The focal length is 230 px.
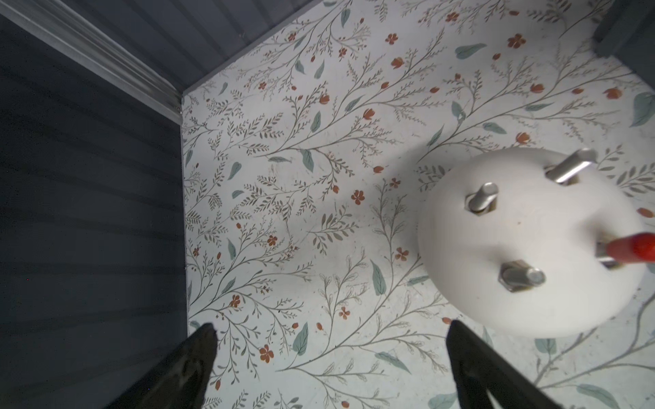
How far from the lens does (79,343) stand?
10.18 inches

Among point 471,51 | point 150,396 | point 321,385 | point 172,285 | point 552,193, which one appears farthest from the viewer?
point 172,285

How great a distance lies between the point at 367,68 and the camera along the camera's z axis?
0.319m

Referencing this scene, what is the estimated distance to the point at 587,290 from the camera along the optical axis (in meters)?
0.107

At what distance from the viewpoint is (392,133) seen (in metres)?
0.283

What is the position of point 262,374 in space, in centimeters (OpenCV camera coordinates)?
(-7.7, 18.9, 27.1)

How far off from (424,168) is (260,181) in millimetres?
226

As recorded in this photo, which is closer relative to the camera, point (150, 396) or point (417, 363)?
point (150, 396)

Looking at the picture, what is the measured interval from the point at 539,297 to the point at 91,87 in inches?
22.73

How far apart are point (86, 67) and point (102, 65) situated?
20mm

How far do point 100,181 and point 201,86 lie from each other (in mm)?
243

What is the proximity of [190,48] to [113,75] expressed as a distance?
0.130 metres

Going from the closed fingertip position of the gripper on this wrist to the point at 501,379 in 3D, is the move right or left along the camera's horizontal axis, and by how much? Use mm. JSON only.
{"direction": "right", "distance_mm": 50}

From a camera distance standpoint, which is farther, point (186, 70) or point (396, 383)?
point (186, 70)

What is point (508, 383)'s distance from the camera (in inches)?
2.53

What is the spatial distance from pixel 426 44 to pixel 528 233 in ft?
0.906

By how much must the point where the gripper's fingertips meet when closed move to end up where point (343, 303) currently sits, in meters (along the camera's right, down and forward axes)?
(0.018, 0.054, 0.161)

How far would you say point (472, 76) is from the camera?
0.263m

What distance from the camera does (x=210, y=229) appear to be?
0.357 meters

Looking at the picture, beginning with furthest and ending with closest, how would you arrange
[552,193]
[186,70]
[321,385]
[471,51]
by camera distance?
[186,70] → [471,51] → [321,385] → [552,193]

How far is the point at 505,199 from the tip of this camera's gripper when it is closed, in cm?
11.1

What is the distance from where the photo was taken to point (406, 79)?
293 millimetres

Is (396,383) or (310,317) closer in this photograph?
(396,383)

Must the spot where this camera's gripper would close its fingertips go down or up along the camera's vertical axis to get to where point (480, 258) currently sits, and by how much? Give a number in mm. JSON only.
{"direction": "up", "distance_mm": 22}

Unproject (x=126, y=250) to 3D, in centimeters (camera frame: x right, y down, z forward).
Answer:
(-28.2, 6.1, 32.1)

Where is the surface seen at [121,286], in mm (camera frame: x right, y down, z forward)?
(-273, 102, 303)

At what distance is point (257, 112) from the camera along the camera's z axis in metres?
0.381
